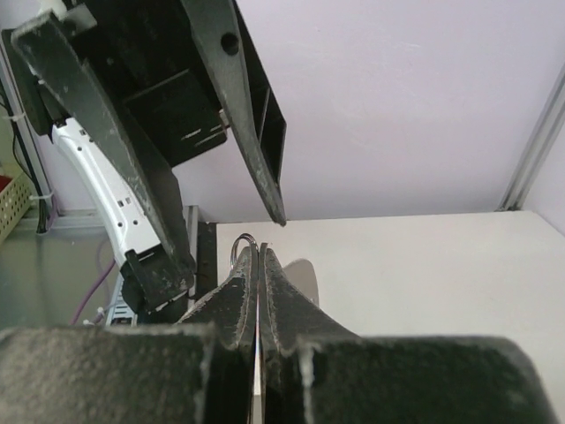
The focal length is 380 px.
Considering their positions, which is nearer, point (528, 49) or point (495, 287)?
point (495, 287)

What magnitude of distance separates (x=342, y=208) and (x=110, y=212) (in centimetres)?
54.7

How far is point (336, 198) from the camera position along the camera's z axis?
2.811ft

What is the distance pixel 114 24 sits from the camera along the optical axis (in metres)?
0.165

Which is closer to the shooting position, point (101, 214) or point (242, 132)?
point (242, 132)

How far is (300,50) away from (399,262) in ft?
1.371

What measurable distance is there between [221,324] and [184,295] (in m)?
0.493

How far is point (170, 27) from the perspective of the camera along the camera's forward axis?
0.173 m

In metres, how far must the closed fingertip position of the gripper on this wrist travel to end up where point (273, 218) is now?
0.025

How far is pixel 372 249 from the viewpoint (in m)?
0.732

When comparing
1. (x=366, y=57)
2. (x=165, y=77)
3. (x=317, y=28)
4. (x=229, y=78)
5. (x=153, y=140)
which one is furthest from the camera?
(x=366, y=57)

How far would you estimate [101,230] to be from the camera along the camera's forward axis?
72.3cm

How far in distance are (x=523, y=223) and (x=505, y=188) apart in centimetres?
11.5

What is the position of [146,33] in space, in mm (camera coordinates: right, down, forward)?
(-63, -83, 172)

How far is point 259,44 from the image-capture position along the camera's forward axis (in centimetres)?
65.2

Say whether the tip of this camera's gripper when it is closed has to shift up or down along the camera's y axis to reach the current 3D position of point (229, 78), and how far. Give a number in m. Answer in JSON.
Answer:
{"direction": "up", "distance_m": 0.074}

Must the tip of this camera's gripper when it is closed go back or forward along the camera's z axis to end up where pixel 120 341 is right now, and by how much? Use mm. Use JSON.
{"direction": "back", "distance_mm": 117}

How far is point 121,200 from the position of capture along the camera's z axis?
1.517ft

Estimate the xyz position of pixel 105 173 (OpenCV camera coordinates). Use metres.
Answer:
(-0.220, -0.048, 0.461)

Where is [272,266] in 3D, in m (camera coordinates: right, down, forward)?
(-0.003, 0.017, 0.122)

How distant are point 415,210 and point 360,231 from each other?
0.211 metres

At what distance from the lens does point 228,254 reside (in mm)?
694

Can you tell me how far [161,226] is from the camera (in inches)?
6.45

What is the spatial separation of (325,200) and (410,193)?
0.654 feet

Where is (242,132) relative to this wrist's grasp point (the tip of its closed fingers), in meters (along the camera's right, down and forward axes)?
(-0.008, -0.051, 0.013)

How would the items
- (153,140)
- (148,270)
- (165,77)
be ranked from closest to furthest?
(165,77), (153,140), (148,270)

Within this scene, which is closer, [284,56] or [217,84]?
[217,84]
